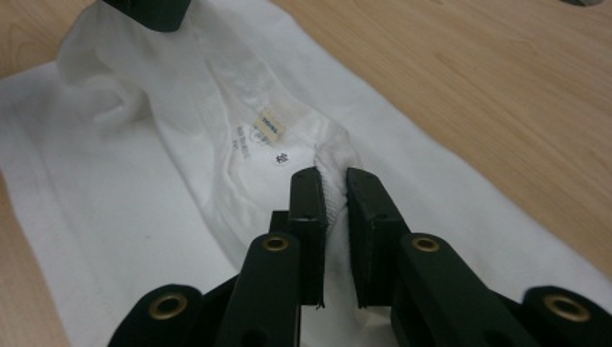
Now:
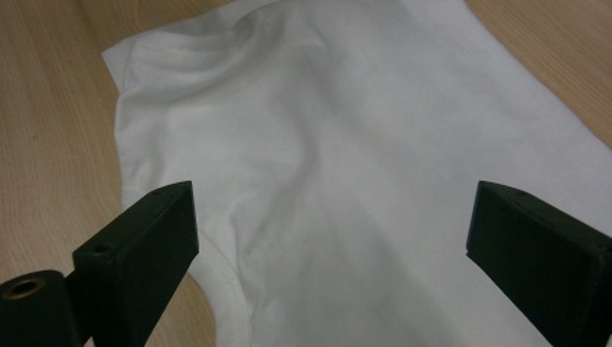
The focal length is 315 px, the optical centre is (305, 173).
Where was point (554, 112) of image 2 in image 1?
[374, 97]
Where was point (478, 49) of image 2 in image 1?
[312, 55]
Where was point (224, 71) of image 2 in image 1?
[89, 99]
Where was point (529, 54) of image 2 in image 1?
[355, 54]
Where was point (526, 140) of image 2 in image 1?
[347, 123]
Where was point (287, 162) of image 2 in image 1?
[138, 167]
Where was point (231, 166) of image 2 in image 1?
[87, 178]
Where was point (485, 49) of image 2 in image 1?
[319, 55]
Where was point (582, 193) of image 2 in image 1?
[392, 159]
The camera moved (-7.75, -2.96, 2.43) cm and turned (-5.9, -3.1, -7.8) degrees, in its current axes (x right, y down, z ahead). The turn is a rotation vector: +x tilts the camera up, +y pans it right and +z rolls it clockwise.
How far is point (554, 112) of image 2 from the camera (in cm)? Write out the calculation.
Same point in image 1: (374, 97)
Lens distortion: small
Without the rotation = (374, 97) rotated by (5.9, 3.1, 7.8) degrees = (407, 72)
Shift in x = 407 − 554 = -147 px
Pixels from centre = 407 − 305 = 102 px
Depth = (focal length × move right − pixels from centre × move ahead) ÷ shift = (315 × (-7.75) − 102 × 2.43) ÷ (-147) = (-2441.25 − 247.86) ÷ (-147) = -2689.11 ÷ (-147) = 18.3 cm
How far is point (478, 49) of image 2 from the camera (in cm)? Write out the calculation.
Same point in image 1: (312, 55)
Lens distortion: small
Without the rotation = (312, 55) rotated by (5.9, 3.1, 7.8) degrees = (349, 19)
Shift in x = 349 − 478 = -129 px
Pixels from centre = 349 − 305 = 44 px
Depth = (focal length × move right − pixels from centre × move ahead) ÷ shift = (315 × (-7.75) − 44 × 2.43) ÷ (-129) = (-2441.25 − 106.92) ÷ (-129) = -2548.17 ÷ (-129) = 19.8 cm
